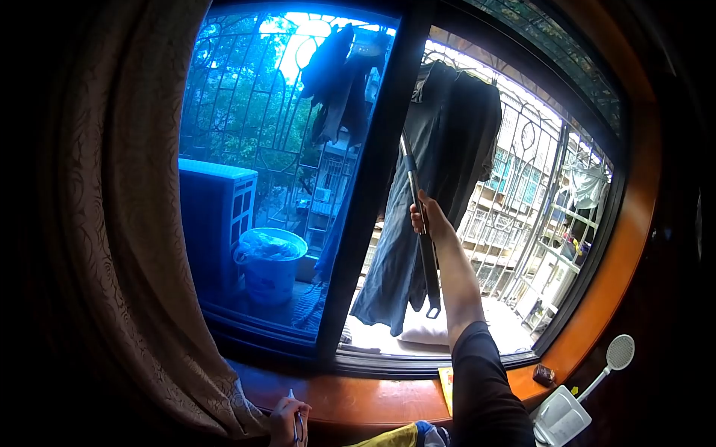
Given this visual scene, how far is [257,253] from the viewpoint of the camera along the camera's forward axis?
0.770 meters

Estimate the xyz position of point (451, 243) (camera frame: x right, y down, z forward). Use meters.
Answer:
(0.193, 0.040, 0.448)

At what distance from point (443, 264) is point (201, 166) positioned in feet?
3.162

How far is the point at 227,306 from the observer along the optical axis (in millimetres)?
824

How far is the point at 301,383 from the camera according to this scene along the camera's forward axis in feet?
1.942

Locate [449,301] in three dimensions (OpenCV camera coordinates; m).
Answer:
(0.162, 0.138, 0.370)

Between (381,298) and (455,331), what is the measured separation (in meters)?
0.479

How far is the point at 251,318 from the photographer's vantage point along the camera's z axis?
643 mm

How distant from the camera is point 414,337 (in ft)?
2.771

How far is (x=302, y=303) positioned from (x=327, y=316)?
39.7cm

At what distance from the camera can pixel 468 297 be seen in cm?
34.0

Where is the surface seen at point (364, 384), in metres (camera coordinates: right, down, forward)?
(0.019, 0.535, 0.637)

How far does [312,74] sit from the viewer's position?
26.74 inches

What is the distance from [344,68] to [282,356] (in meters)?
0.906

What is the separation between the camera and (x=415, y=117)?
69.9 centimetres

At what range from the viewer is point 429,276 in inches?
20.30
